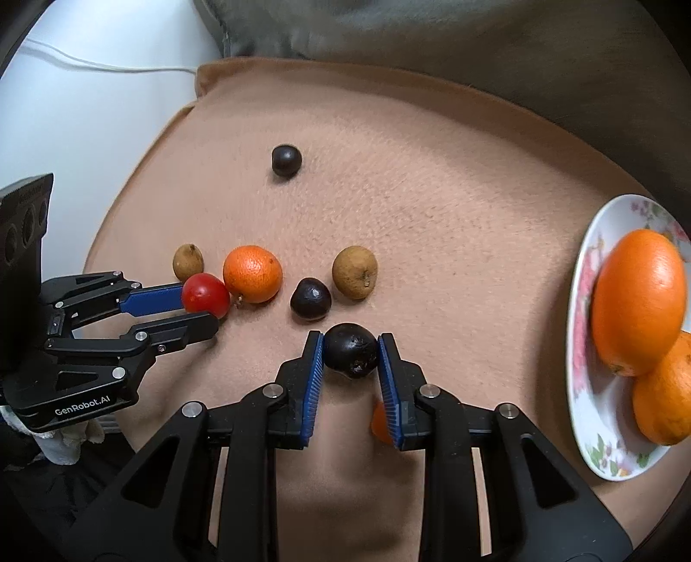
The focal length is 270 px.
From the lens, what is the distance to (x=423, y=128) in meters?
0.176

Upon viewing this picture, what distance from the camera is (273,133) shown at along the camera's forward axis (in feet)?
0.718

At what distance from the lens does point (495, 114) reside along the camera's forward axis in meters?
0.157

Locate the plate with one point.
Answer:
[583,277]

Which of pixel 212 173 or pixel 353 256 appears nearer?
pixel 353 256

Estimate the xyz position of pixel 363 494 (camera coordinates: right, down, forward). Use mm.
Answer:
(10, 132, 120)

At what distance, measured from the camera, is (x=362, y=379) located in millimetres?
142

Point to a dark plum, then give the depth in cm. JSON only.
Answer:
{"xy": [350, 356], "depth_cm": 11.5}

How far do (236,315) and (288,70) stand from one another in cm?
28.1

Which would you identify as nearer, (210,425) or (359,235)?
(210,425)

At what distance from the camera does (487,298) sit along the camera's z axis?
5.37 inches

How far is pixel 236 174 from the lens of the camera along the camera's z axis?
0.217 metres

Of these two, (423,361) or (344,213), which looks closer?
(423,361)

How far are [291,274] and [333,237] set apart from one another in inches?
1.44

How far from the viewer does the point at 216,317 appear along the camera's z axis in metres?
0.152

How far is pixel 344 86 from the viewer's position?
21.0 centimetres

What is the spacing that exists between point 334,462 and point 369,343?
3.29 inches

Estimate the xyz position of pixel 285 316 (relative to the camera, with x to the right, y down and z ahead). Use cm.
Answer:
(-3.9, 2.6, 16.6)

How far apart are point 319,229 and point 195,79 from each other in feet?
1.144
